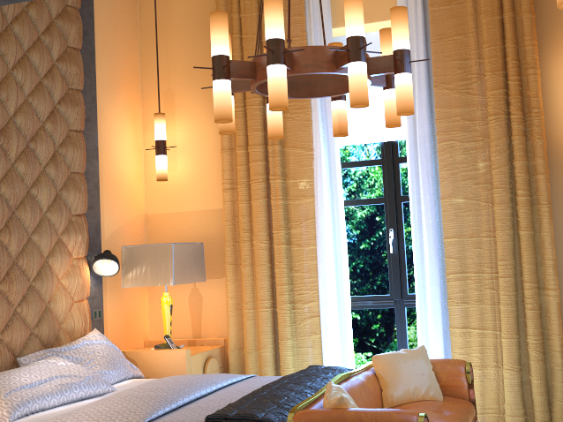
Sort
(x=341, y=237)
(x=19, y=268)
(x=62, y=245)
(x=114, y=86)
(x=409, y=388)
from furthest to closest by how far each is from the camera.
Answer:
1. (x=114, y=86)
2. (x=341, y=237)
3. (x=62, y=245)
4. (x=19, y=268)
5. (x=409, y=388)

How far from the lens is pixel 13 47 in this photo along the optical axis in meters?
4.95

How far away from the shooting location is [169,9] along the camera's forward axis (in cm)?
645

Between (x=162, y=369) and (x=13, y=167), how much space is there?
1715mm

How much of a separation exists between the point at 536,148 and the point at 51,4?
342 centimetres

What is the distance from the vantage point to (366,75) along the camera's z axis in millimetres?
3510

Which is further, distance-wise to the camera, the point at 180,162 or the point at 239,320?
the point at 180,162

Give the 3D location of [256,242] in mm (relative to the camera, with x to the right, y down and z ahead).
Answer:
(-184, 232, 5860)

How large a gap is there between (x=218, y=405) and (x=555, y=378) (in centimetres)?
238

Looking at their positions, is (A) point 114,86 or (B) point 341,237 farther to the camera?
(A) point 114,86

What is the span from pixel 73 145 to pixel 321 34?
6.46 ft

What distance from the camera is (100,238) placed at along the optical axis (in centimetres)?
577

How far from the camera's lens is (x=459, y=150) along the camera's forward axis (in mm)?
5401

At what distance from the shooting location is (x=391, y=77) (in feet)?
13.5

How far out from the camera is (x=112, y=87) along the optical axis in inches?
242

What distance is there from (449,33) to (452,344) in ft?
7.19

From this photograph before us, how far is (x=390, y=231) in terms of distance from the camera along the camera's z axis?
19.5ft

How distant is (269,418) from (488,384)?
7.54 feet

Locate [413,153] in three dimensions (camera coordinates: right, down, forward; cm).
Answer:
(95, -42, 558)

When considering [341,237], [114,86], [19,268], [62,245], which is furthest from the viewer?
[114,86]

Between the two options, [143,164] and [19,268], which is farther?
[143,164]

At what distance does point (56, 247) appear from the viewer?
526 cm

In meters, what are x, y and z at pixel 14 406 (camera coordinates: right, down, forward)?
(-1.35, 0.99, 4.14)
